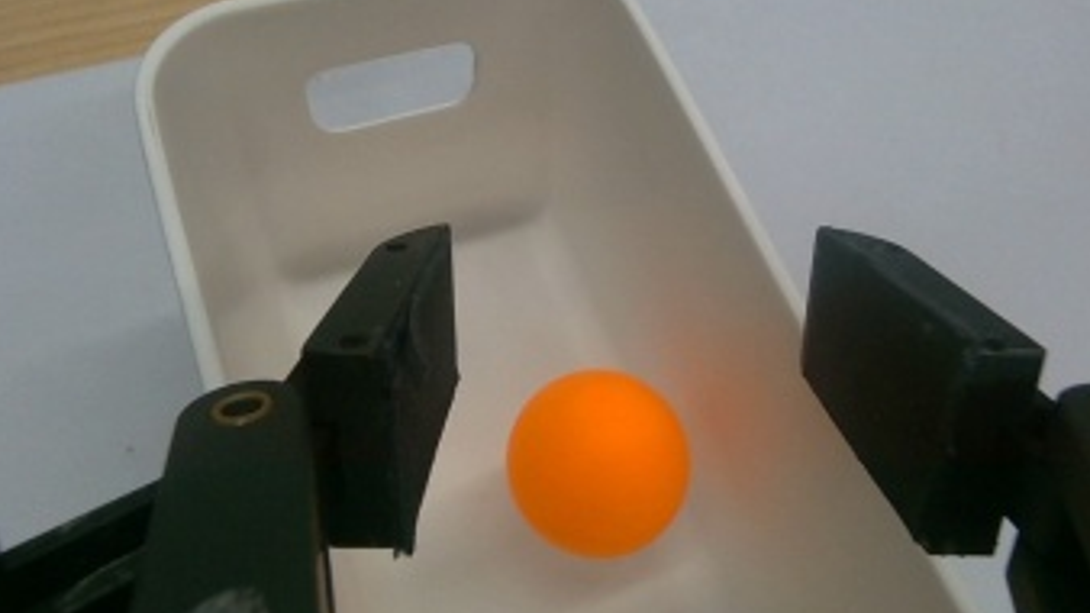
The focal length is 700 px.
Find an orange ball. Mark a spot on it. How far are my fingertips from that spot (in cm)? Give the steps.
Where the fingertips would meet: pixel (623, 283), depth ≈ 11.2 cm
Orange ball: pixel (598, 440), depth ≈ 16.0 cm
Forward = object depth − fingertip depth = 16.0 − 11.2 = 4.8 cm
Right of the fingertips ≈ -0.1 cm
Down from the fingertips ≈ 3.7 cm
Straight-line distance = √(forward² + right² + down²) = √(4.8² + (-0.1)² + 3.7²) = 6.1 cm
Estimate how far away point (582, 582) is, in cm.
19.5
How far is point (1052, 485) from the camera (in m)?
0.067
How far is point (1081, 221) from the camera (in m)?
0.268
